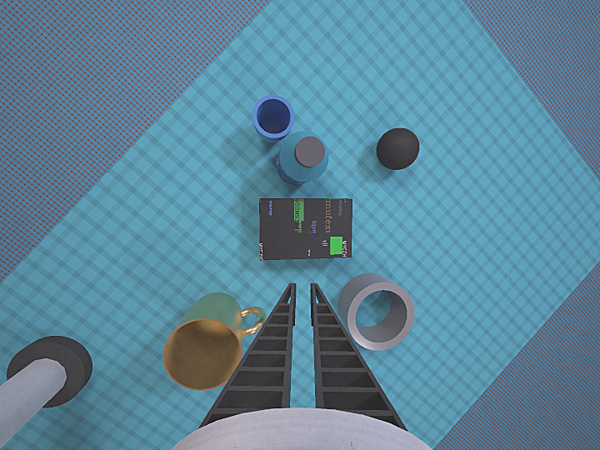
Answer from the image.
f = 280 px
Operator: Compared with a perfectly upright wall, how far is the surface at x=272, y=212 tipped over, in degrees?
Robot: roughly 90 degrees
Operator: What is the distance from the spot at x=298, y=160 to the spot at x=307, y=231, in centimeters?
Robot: roughly 11.1cm
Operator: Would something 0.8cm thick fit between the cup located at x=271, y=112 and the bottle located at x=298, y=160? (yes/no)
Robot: no
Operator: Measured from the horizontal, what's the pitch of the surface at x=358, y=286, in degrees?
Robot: roughly 89 degrees
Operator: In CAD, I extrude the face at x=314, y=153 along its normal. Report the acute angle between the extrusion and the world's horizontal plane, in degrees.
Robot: roughly 90 degrees
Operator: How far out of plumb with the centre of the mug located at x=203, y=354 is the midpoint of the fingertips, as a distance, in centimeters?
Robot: roughly 14.7cm
